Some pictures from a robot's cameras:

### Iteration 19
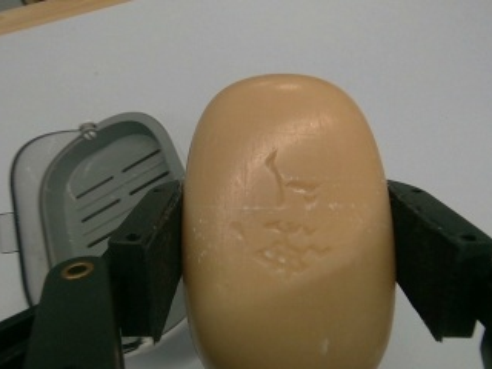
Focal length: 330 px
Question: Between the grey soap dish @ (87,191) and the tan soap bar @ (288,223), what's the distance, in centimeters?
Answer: 15.5

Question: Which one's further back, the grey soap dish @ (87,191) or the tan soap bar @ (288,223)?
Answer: grey soap dish

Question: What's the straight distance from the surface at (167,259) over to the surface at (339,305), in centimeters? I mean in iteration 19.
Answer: 4.1


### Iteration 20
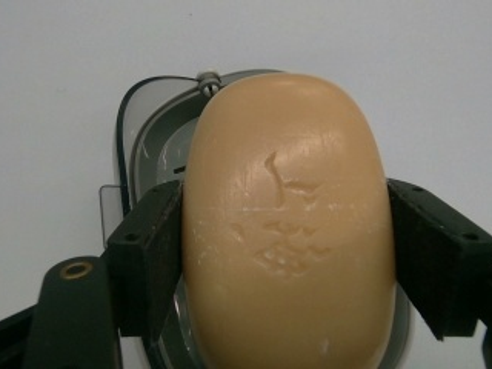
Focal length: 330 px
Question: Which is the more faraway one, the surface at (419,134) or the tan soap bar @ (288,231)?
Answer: surface at (419,134)

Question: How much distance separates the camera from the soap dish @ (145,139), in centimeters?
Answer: 14.0

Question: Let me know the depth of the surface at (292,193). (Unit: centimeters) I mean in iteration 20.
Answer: 8.1

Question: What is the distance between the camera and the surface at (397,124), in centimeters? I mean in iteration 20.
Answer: 19.1

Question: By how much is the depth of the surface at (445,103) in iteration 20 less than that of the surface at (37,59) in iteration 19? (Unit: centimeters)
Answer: 9.6

